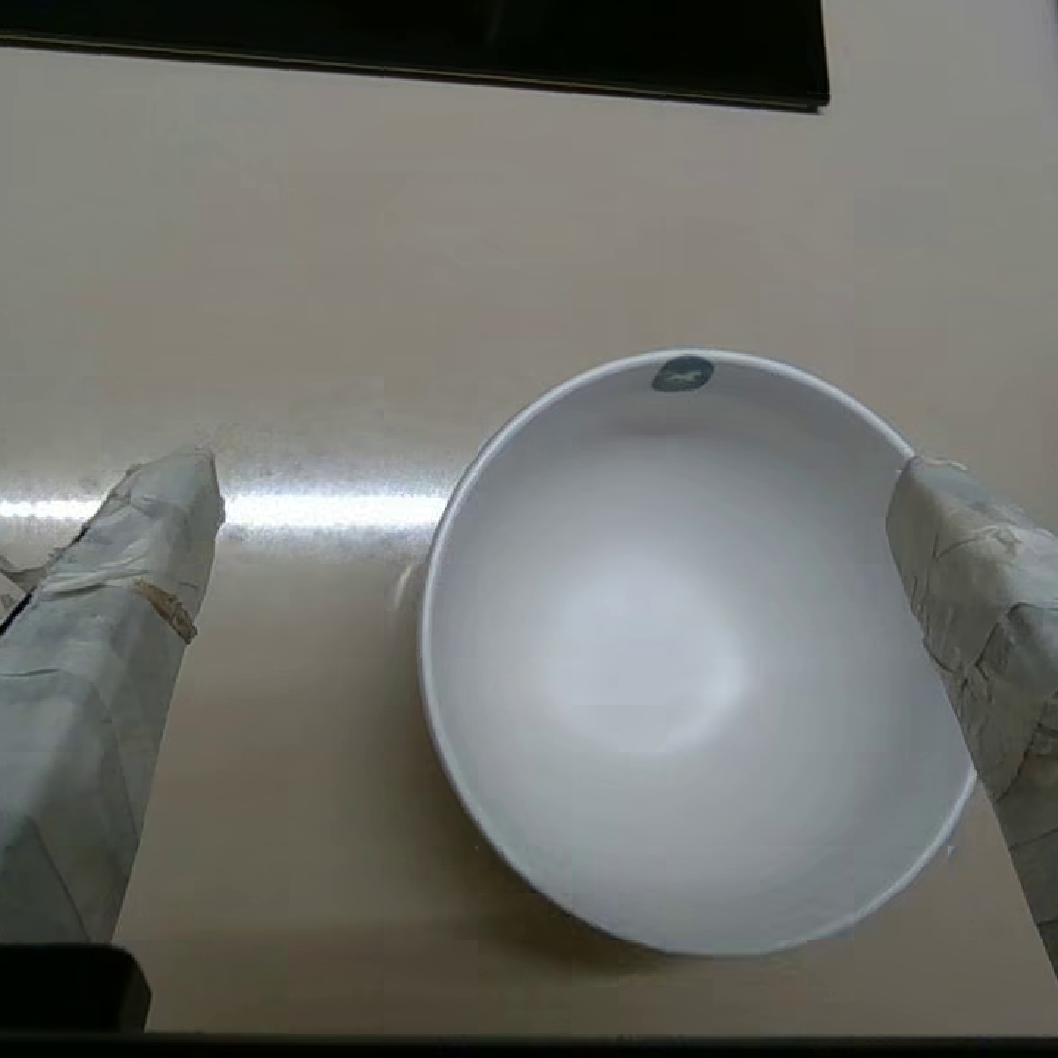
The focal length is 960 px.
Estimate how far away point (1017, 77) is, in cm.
30.1
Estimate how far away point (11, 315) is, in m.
0.233
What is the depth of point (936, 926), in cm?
24.9
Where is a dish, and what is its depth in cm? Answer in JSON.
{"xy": [682, 661], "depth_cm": 23.1}
